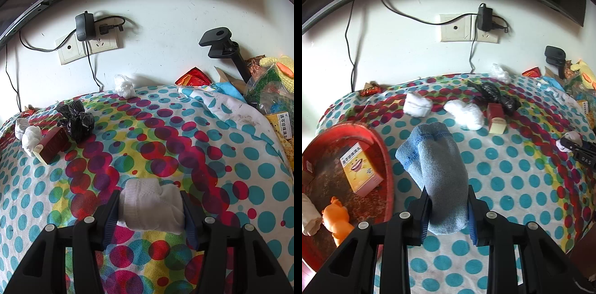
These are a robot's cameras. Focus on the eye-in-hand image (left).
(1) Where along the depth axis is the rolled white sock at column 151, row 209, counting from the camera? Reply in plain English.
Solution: Maybe 0.088 m.
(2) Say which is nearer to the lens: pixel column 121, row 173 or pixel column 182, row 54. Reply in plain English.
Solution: Pixel column 121, row 173 is nearer the lens.
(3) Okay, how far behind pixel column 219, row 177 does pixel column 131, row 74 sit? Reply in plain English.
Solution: Pixel column 131, row 74 sits 0.190 m further back.
